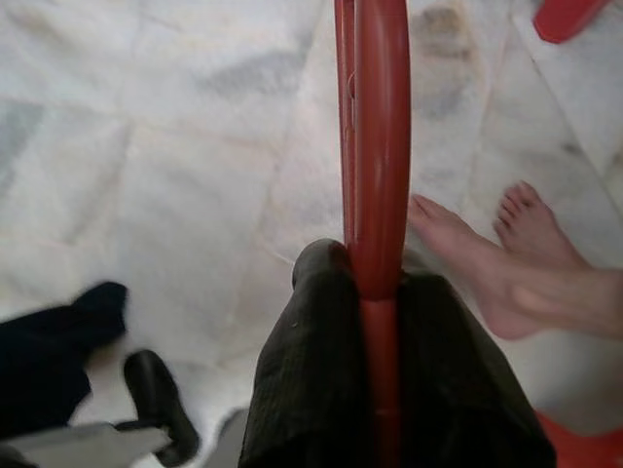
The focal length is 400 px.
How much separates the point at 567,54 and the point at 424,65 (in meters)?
0.257

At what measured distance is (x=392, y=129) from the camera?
64 mm

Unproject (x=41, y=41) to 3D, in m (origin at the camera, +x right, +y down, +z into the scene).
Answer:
(-0.505, -0.356, 0.736)

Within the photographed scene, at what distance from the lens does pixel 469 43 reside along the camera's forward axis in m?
0.678

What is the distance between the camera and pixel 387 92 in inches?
2.50

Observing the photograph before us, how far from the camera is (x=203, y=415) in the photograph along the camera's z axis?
2.094 ft

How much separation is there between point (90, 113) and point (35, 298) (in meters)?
0.340

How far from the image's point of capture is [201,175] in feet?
2.243

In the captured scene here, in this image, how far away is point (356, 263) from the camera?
0.236 ft

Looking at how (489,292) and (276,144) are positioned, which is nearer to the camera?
(489,292)

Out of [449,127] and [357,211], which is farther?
[449,127]

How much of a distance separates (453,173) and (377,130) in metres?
0.661

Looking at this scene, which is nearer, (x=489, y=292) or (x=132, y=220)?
(x=489, y=292)

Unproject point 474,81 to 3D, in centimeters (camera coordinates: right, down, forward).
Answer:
(28.5, -26.5, 69.2)

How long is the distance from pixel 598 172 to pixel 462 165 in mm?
231

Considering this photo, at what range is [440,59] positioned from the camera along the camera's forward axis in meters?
0.675

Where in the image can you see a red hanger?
(373, 126)

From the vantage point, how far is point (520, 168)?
2.227 ft
